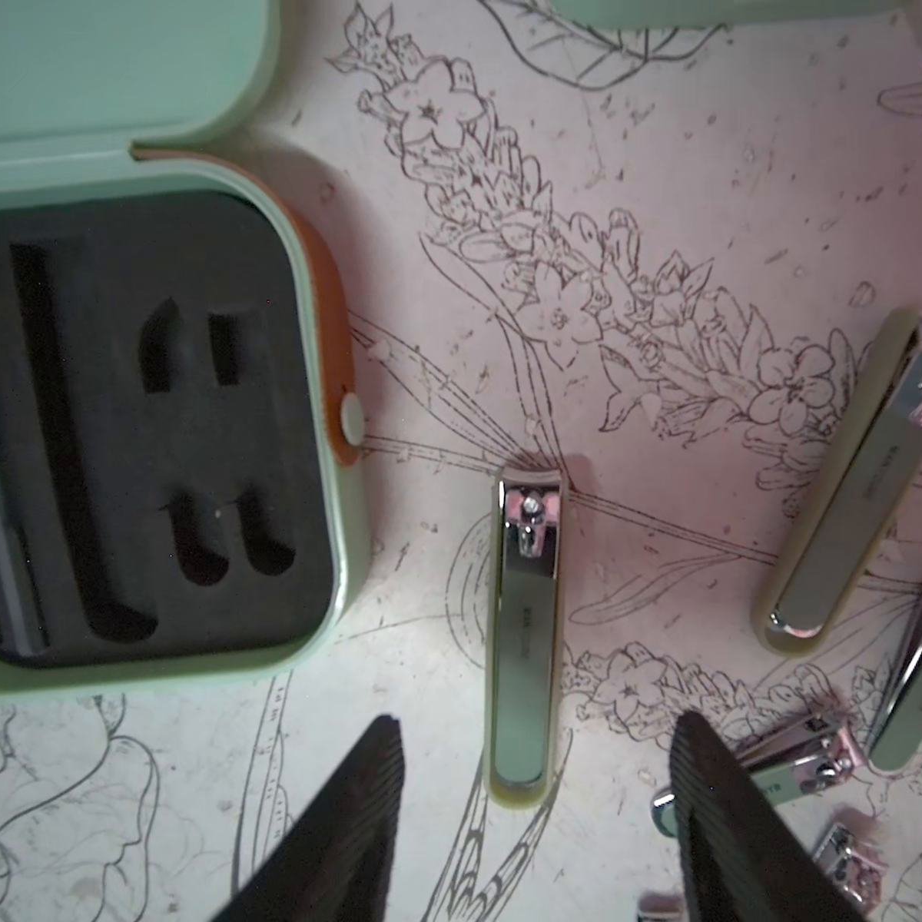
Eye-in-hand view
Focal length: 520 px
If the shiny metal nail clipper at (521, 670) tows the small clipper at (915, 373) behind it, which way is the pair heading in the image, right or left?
left
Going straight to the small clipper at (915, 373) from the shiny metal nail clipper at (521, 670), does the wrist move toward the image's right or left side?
right
